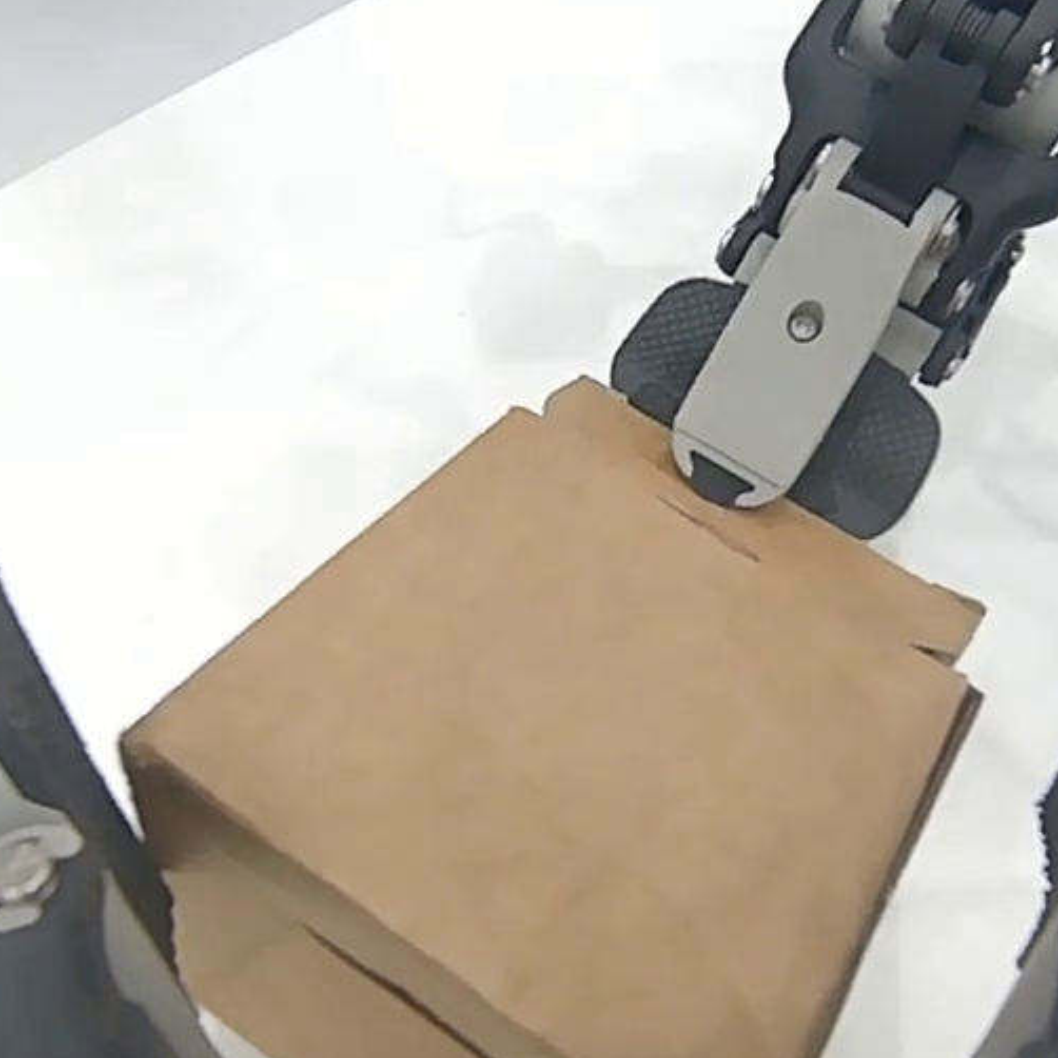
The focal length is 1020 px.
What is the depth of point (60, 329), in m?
0.260
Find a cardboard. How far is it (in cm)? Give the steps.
Pixel: (534, 831)
Edge pixels: (246, 633), (847, 983)
Size in the image = sqrt((847 - 246)**2 + (983 - 633)**2) = 695 px
Actual size ~ 8.1 cm
Distance from the camera = focal length * actual size / size in the image = 1020 * 8.1 / 695 = 11.9 cm
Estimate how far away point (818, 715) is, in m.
0.133
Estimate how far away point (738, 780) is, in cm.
12.5
